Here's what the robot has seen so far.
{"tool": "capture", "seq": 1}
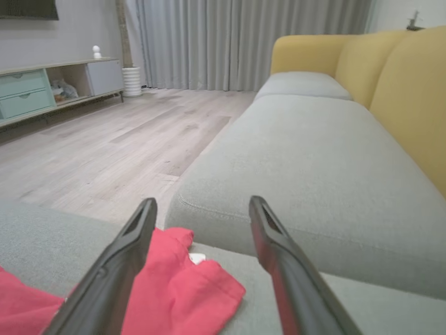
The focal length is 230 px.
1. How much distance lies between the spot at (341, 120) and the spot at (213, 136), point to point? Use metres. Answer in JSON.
{"answer_m": 0.99}
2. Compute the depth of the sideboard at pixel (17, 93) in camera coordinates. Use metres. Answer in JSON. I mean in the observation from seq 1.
{"answer_m": 1.61}
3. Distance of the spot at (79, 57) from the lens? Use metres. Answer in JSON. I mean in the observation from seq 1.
{"answer_m": 2.46}
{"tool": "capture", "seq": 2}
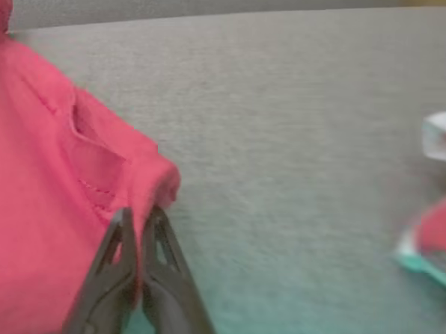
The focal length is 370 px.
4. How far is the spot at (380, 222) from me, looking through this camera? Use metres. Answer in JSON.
{"answer_m": 0.14}
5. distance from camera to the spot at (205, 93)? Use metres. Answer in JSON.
{"answer_m": 0.18}
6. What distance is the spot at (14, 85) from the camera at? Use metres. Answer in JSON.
{"answer_m": 0.15}
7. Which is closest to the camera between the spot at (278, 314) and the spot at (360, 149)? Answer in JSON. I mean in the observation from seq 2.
{"answer": "spot at (278, 314)"}
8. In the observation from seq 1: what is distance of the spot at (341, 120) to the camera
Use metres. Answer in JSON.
{"answer_m": 0.88}
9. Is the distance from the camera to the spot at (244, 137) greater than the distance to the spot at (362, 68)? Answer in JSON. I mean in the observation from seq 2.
{"answer": false}
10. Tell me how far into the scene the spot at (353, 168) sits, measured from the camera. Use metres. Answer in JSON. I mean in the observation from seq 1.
{"answer_m": 0.54}
